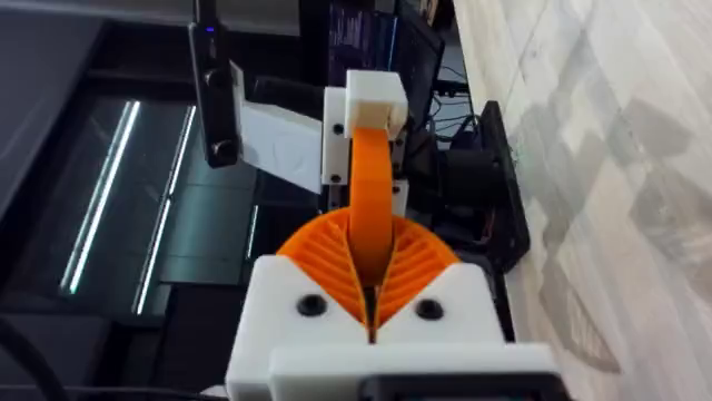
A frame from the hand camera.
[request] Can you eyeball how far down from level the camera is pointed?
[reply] roughly 2 degrees
